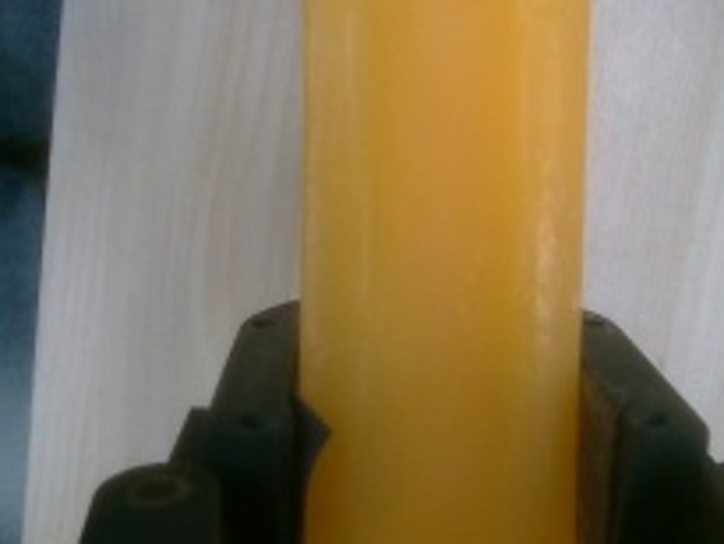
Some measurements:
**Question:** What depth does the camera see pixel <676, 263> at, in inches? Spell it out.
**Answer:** Nine inches.

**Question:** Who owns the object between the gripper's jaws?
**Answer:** Can't tell from the photo.

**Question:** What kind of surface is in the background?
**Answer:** It's a pale surface with a light wood grain.

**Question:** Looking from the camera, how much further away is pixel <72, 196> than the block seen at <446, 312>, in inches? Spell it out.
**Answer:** Six inches.

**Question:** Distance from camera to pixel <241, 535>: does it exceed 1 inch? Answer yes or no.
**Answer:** Yes.

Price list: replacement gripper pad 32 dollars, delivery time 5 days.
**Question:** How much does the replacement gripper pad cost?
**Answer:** The replacement gripper pad costs 32 dollars.

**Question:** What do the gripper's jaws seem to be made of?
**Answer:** They look like they're made of dark plastic.

